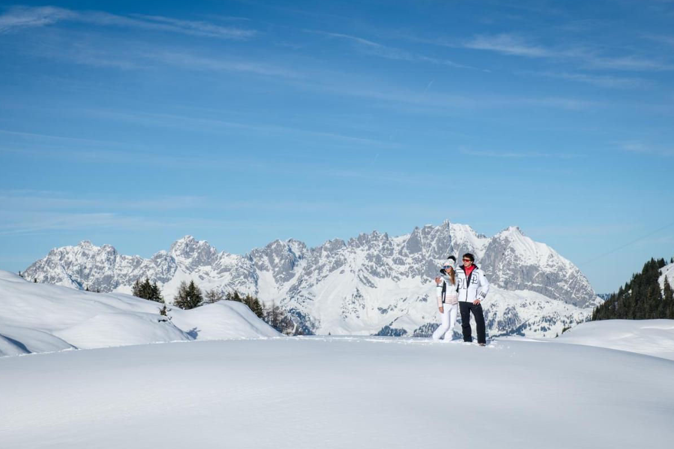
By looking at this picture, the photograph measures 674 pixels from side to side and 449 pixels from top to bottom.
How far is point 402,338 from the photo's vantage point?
70.0ft

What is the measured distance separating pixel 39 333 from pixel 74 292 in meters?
15.1

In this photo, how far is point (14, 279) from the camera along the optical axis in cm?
5207

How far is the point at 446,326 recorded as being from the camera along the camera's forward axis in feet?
62.7

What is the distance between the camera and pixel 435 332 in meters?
19.6

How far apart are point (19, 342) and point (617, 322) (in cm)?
3266

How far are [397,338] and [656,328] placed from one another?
64.3 feet

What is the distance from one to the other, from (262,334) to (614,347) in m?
25.9

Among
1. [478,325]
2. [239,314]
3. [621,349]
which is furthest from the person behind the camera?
[239,314]

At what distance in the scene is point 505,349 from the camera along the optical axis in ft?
55.8

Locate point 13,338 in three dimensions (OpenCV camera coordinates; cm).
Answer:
(-1696, 599, 3294)

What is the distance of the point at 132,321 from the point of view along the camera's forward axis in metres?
38.1

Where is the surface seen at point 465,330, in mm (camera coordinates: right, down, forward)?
(3707, 3060, 18242)

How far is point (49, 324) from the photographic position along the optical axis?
41.0 m

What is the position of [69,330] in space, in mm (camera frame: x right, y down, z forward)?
(-15769, 6272, 37111)

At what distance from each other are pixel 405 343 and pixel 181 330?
2665 cm

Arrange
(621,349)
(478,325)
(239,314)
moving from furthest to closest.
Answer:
(239,314) → (621,349) → (478,325)

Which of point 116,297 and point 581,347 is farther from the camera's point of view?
point 116,297

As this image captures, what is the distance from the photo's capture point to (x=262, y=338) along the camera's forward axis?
19795mm

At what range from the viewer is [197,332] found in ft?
153

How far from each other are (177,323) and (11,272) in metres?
20.5

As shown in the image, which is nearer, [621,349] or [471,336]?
[471,336]

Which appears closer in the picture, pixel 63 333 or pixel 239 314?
pixel 63 333
